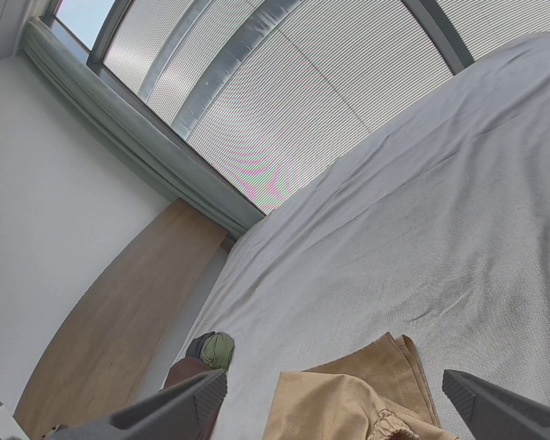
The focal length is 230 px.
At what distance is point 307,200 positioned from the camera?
3.039 feet

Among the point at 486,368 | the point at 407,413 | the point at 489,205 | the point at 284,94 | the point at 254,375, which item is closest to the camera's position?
the point at 486,368

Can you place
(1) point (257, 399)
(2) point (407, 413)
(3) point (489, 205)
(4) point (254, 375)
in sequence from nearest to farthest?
(2) point (407, 413)
(3) point (489, 205)
(1) point (257, 399)
(4) point (254, 375)

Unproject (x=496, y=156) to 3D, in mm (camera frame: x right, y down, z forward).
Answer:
(348, -122, 268)

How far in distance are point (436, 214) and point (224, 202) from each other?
4.130 ft

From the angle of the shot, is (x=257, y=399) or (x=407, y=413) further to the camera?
(x=257, y=399)

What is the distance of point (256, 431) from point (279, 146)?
1.26 meters

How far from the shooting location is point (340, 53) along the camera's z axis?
986 millimetres

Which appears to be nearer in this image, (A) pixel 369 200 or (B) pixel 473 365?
(B) pixel 473 365

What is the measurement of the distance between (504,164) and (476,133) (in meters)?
0.15

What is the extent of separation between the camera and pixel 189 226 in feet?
4.69

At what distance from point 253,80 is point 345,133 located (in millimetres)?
553

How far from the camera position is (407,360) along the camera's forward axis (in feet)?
0.58

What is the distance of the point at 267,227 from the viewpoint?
1.15 meters

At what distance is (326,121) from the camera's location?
45.85 inches

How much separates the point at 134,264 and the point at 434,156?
4.173ft

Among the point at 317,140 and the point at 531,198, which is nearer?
the point at 531,198

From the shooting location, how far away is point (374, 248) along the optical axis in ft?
1.22

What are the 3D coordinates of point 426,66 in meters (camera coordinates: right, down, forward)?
(0.672, -0.781, 0.882)

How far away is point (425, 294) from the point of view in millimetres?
224

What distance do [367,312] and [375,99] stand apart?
1.11 meters

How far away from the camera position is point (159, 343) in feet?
3.03

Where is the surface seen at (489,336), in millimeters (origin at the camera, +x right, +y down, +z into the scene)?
(186, 99, 132)
